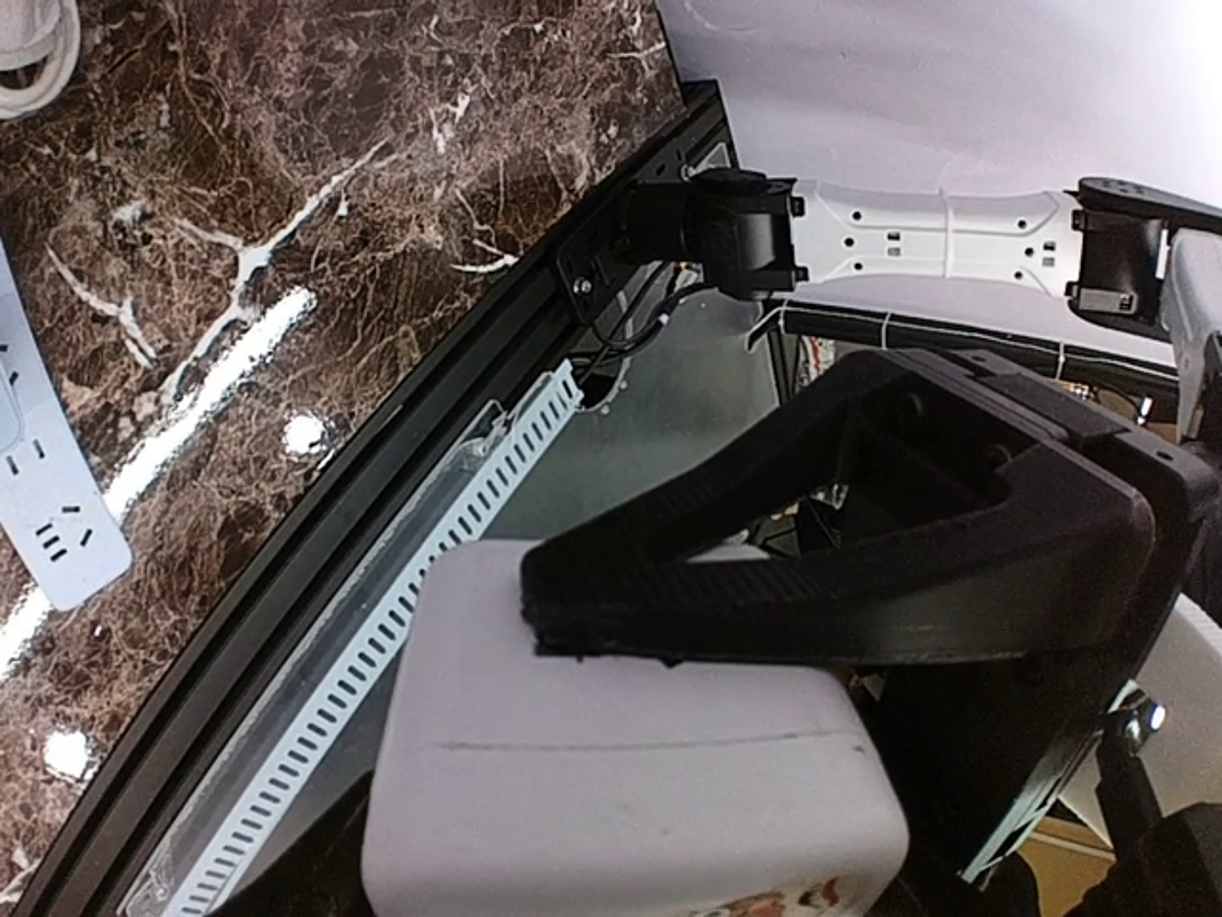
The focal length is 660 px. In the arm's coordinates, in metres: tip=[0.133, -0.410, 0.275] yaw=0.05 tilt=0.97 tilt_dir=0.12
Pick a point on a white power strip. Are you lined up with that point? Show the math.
White power strip: pixel (58, 520)
Going straight down, the gripper lands at: (114, 473)
Error right in the picture ≈ -0.034 m
Error up in the picture ≈ -0.003 m
Picture right, in the arm's axes = (cos(yaw), sin(yaw)) = (cos(0.05), sin(0.05)) = (0.999, 0.050)
Picture up, in the arm's axes = (-sin(yaw), cos(yaw)) = (-0.050, 0.999)
Move = error right × picture right + error up × picture up = -0.034 × (0.999, 0.050) + (-0.003) × (-0.050, 0.999) = (-0.034, -0.005) m
Goal = tip + move = (0.133, -0.410) + (-0.034, -0.005) = (0.099, -0.415) m
Length of the move = √((-0.034)² + (-0.005)²) = 0.034 m
Lined up (within 0.02 m)? 0.034 ≥ 0.02, so no
